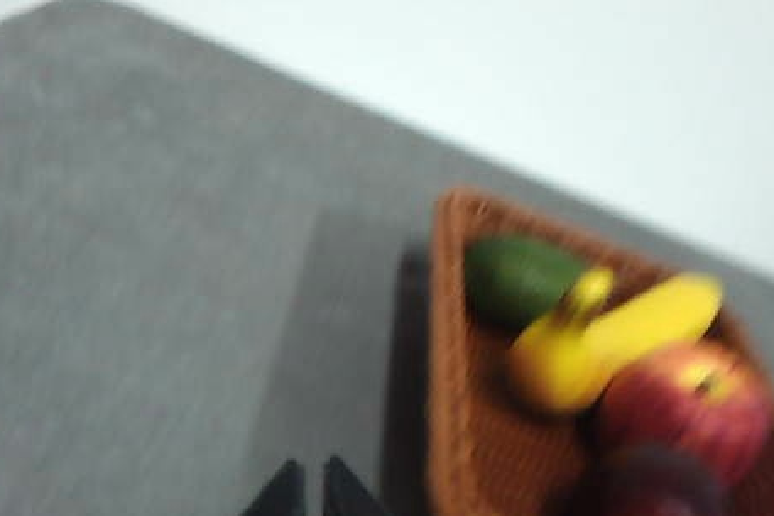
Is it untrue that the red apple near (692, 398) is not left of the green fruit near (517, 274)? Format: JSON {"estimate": "no"}
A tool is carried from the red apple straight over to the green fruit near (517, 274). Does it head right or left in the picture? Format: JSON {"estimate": "left"}
